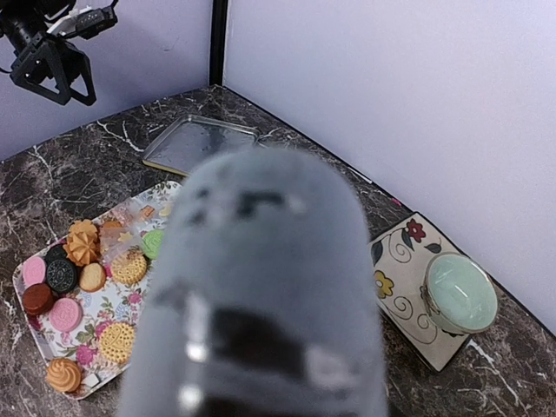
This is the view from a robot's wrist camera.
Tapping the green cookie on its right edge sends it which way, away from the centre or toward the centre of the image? away from the centre
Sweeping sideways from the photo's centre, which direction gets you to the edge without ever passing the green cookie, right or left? right
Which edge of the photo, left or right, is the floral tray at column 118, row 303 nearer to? left
